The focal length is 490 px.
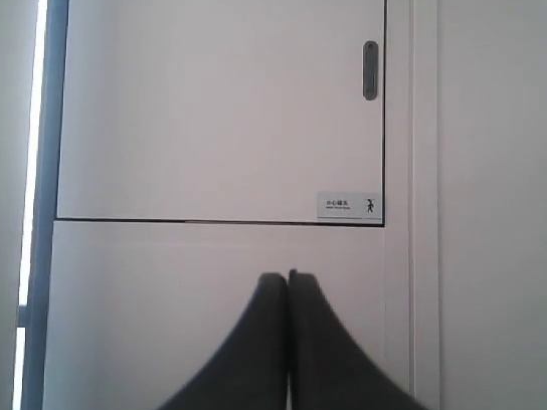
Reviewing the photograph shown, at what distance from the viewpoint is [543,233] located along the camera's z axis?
113.5cm

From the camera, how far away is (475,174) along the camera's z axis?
113.9cm

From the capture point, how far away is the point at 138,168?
1.16 metres

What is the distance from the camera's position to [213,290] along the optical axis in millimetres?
1157

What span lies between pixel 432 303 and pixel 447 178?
0.29 m

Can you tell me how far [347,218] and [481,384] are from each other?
0.47 m

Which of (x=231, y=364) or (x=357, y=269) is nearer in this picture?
(x=231, y=364)

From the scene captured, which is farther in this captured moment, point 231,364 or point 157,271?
point 157,271

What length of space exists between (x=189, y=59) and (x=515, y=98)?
76.0 centimetres

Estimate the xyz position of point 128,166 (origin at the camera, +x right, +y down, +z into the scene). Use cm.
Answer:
(-33.8, -9.1, 115.7)

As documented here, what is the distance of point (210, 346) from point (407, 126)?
0.68 metres

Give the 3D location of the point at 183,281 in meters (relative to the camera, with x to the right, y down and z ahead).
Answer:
(-0.207, 0.176, 1.159)

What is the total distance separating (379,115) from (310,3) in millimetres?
309

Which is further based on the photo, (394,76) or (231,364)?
(394,76)

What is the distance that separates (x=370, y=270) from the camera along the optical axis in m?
1.15

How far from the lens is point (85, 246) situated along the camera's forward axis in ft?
3.82

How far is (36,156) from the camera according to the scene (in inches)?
44.21

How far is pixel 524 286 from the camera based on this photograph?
113.8 cm

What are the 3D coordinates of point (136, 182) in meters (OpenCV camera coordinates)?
(-0.319, -0.053, 1.158)

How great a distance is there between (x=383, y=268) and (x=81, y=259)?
2.282 feet

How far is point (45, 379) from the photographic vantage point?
3.836ft
